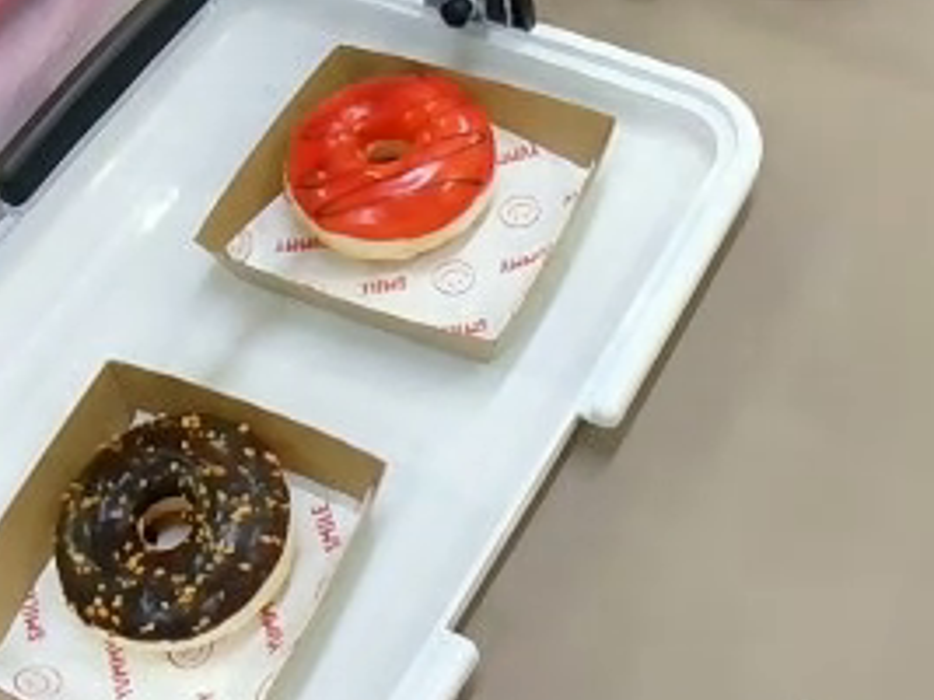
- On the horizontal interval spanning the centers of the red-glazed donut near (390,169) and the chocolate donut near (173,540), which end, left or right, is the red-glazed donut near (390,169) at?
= right
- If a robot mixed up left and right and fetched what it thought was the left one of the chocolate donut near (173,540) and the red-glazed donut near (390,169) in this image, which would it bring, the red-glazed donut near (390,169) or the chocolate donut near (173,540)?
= the red-glazed donut
